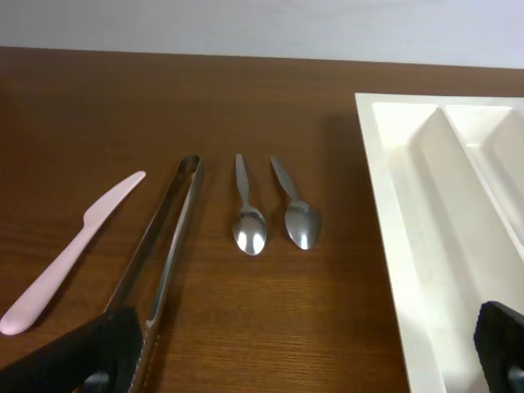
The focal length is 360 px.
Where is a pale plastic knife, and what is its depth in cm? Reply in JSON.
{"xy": [20, 317], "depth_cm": 23.6}
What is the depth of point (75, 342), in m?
0.072
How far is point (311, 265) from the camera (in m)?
0.282
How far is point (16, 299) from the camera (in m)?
0.251
